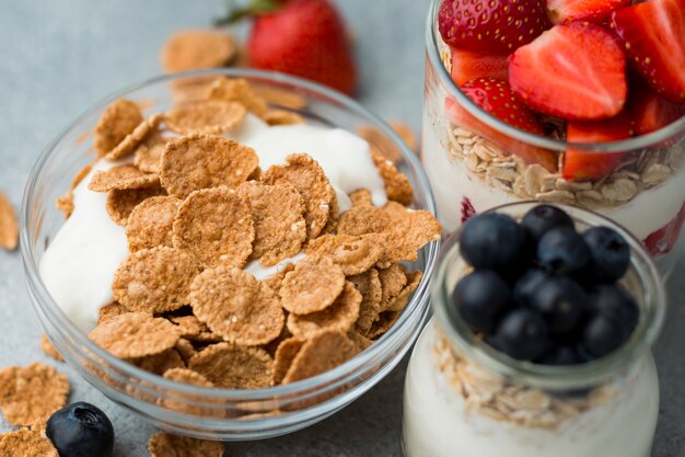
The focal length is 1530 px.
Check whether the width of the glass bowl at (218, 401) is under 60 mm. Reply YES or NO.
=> NO
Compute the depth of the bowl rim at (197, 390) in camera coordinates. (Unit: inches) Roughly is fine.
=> About 16 in
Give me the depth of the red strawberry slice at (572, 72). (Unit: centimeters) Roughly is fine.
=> About 41 cm
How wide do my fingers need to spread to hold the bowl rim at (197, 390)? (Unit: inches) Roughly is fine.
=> About 4 in
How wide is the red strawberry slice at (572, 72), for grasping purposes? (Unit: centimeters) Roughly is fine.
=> About 3 cm
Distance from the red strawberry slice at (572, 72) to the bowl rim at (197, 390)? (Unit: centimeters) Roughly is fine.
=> About 13 cm
